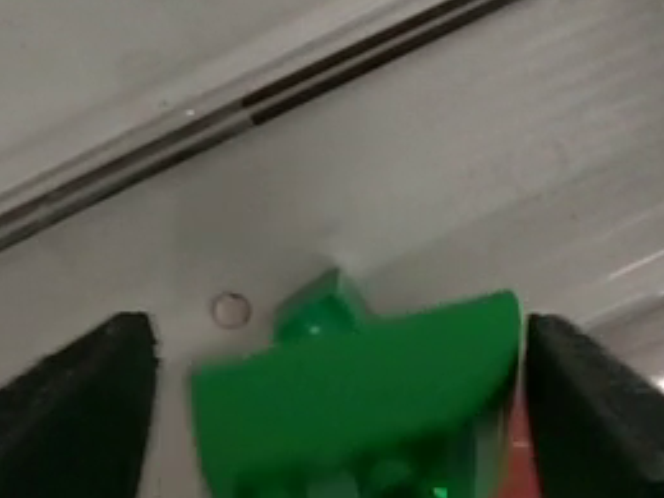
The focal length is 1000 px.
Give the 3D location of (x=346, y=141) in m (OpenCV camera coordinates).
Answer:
(0.003, -0.022, 0.203)

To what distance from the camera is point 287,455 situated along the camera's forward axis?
13.2 cm

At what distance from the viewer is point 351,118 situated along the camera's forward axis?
0.663 feet

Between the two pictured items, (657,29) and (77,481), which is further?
(657,29)

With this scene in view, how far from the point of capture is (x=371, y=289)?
0.692 ft

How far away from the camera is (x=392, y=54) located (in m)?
0.141

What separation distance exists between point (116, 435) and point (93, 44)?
0.310 feet

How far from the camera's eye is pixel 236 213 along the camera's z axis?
207 millimetres

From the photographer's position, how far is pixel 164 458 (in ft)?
0.719

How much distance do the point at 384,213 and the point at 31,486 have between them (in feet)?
0.381

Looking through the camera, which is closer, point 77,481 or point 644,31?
point 77,481

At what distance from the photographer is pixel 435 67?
199 mm

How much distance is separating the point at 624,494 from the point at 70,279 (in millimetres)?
146

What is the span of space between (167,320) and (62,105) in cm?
4.9

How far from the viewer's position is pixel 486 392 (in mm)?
136

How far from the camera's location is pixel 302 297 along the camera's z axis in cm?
20.5

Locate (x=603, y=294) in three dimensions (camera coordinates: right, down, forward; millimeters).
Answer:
(58, 10, 211)

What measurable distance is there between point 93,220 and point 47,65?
1.28 inches

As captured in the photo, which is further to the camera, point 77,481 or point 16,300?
point 16,300

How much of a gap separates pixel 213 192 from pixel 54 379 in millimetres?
93

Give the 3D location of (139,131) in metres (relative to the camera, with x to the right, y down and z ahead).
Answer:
(-0.038, -0.024, 0.201)
